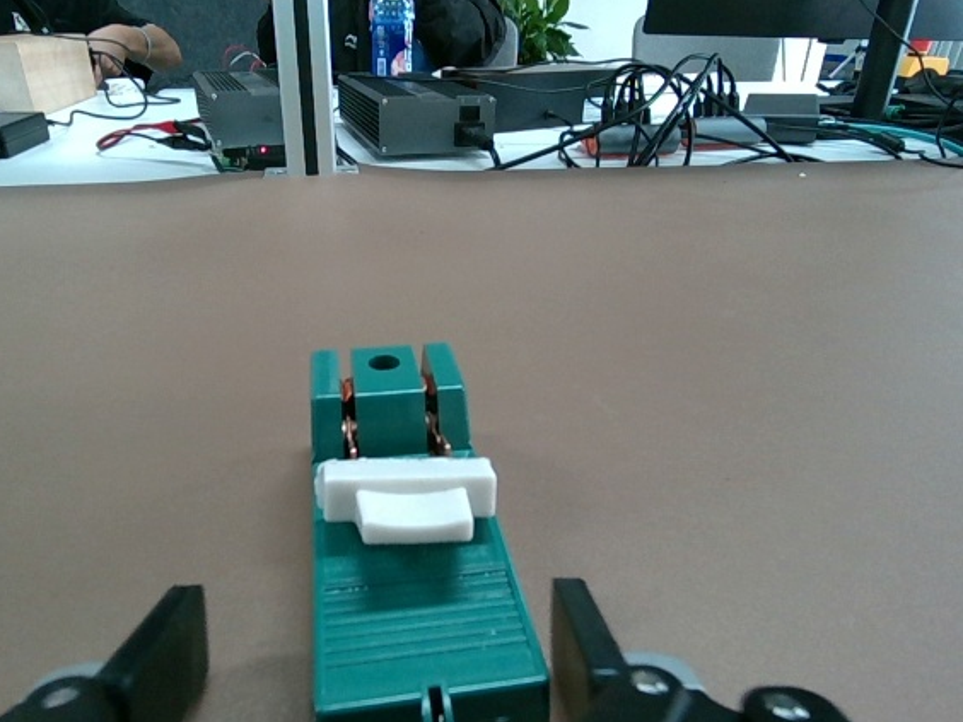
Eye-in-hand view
pointing at the point located at (x=412, y=591): required horizontal and vertical move
I need it in millimeters. No need to be exact. Say it as you would aloud.
right eight millimetres, up eighteen millimetres
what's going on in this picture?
a gripper's two black fingers sit over a brown surface with a green and white device between them, and a cluttered white table with cables and electronics is in the background.
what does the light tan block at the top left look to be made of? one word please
wood
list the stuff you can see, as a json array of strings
["green device with a white handle", "black gripper fingers", "brown surface", "black cables", "dark metal boxes", "bottle with a blue label", "plant", "wooden block", "monitor", "white table"]
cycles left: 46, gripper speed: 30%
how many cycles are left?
46 cycles
